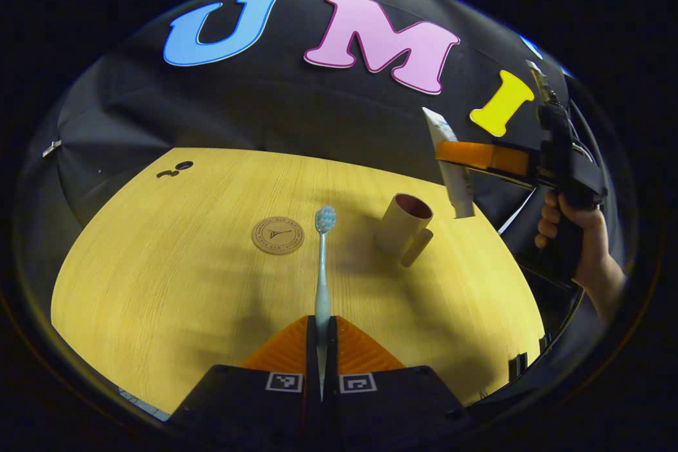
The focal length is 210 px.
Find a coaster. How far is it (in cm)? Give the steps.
Pixel: (277, 235)
Opposite edges: (252, 235), (304, 235)
Size in the image = 304 - 252 = 52 px
Physical size ~ 8.9 cm
Depth = focal length * physical size / size in the image = 210 * 8.9 / 52 = 35.9 cm
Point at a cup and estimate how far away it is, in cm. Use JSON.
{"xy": [403, 225], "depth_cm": 31.4}
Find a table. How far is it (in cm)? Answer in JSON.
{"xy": [169, 283], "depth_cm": 22.4}
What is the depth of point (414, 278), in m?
0.320
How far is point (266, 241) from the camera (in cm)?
32.7
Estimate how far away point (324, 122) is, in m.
0.490
